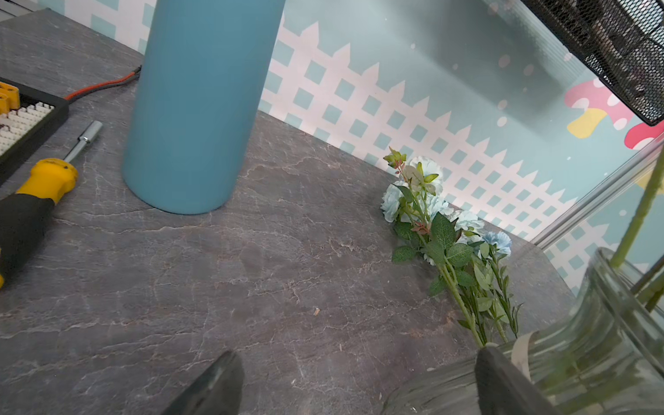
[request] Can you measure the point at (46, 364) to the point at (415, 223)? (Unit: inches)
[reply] 15.6 inches.
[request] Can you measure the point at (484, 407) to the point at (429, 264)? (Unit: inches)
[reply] 15.3 inches.
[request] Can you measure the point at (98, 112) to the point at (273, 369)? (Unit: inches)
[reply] 12.2 inches.
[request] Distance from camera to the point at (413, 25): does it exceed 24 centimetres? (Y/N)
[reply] Y.
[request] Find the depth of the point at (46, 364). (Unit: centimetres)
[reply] 19.0 centimetres.
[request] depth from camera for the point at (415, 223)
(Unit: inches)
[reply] 17.4 inches.
